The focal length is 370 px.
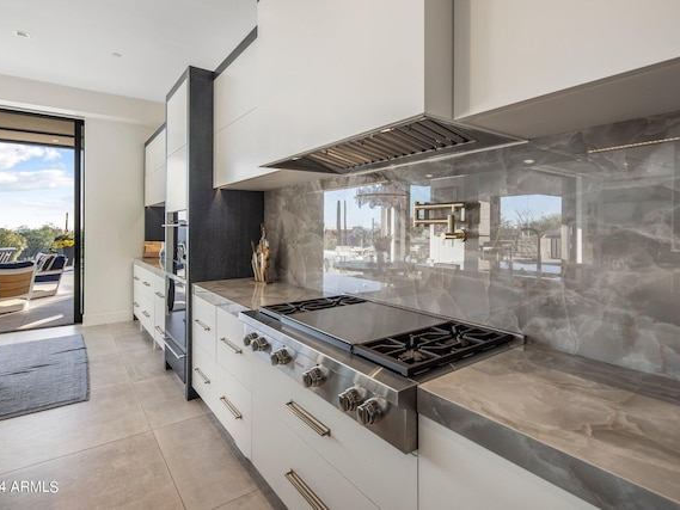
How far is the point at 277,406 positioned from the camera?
1.60m

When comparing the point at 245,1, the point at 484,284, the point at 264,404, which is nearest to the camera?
the point at 484,284

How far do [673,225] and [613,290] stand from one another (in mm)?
229

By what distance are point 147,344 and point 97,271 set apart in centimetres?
159

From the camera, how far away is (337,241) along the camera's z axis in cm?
227

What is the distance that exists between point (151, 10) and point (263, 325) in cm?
261

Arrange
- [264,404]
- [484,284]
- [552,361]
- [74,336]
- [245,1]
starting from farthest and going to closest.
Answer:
[74,336]
[245,1]
[264,404]
[484,284]
[552,361]

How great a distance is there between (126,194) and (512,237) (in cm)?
534

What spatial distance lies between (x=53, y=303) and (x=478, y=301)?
6117 mm

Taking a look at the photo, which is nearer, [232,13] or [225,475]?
[225,475]

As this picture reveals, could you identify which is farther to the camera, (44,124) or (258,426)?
(44,124)

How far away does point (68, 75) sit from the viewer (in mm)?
4128

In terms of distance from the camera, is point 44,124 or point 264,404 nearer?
point 264,404

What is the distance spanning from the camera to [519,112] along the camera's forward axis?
3.24 ft

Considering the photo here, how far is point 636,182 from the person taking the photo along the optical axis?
3.30 feet

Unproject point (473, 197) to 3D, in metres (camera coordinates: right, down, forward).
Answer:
(0.53, -0.22, 1.45)

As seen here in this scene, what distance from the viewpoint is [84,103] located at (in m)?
4.56

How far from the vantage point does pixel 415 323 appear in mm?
1517

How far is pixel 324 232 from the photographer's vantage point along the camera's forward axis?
238 centimetres

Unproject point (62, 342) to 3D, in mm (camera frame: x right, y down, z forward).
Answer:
(-3049, 963, 4255)

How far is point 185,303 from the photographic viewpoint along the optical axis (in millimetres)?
2805

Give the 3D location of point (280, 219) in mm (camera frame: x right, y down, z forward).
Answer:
(-456, -276, 2910)

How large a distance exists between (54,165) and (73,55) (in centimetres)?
201
